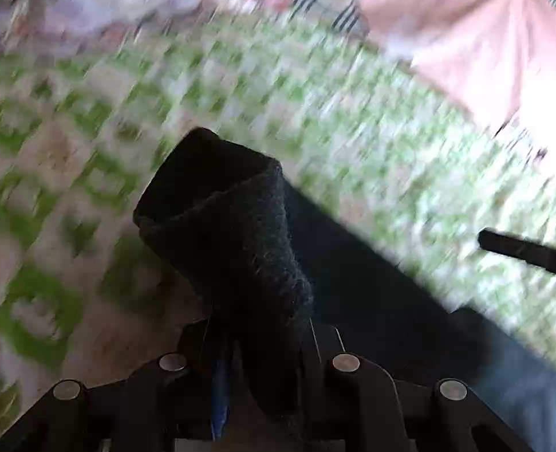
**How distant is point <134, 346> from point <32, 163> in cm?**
11.9

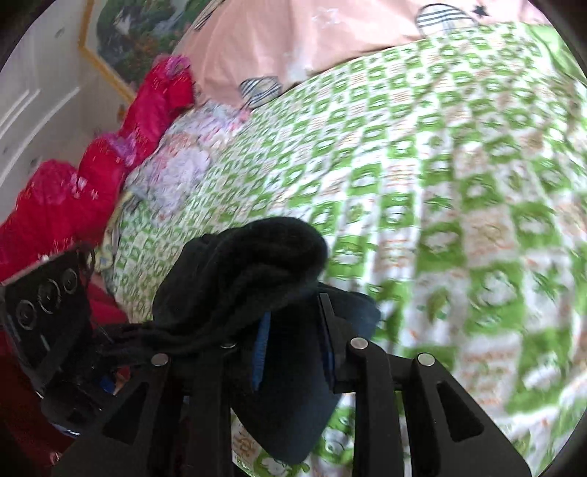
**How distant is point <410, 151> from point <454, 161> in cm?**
5.7

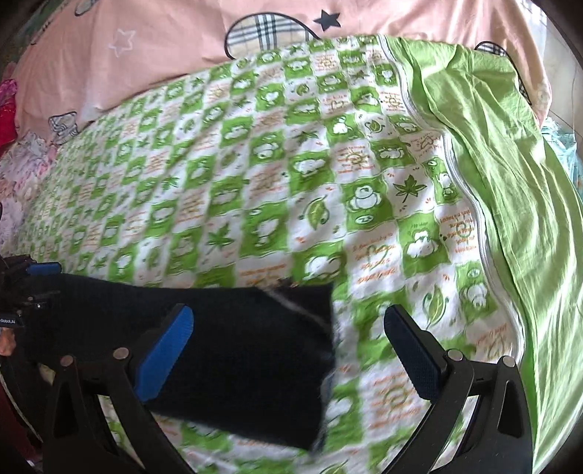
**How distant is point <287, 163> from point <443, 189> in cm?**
14.2

